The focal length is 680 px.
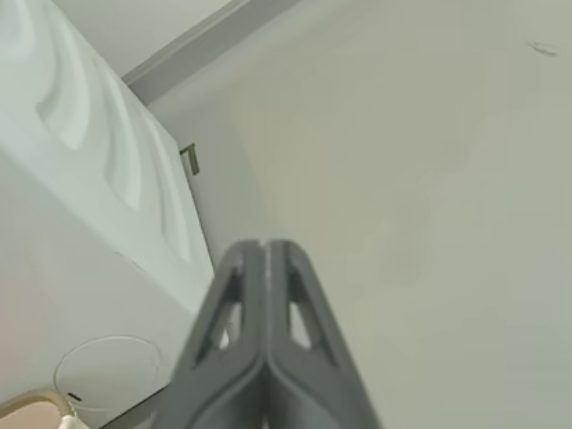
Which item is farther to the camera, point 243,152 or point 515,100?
point 243,152

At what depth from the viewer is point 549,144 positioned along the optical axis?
2.217 ft

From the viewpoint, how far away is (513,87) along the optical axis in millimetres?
756

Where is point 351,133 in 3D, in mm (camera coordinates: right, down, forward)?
(78, -101, 862)

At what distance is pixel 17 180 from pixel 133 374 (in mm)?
239

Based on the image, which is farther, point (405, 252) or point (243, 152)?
point (243, 152)

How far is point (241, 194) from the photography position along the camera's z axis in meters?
0.90

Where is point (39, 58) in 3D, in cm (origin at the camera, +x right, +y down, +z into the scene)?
(-26.0, -16.4, 70.5)

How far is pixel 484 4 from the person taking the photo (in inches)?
34.74

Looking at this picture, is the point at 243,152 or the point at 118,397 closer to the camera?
the point at 118,397

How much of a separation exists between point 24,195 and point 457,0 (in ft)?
2.12

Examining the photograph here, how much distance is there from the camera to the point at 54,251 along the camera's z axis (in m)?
0.55

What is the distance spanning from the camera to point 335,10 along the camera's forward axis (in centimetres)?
109.2

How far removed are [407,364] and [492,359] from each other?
2.84 inches

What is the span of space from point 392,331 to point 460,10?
48.2 centimetres

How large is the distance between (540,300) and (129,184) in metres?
0.42

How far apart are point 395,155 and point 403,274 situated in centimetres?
17.5

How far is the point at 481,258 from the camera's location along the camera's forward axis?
62.7cm

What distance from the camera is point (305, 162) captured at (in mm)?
875

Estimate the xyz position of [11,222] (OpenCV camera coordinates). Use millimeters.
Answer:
(-220, 5, 529)

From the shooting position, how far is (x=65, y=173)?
0.58 meters
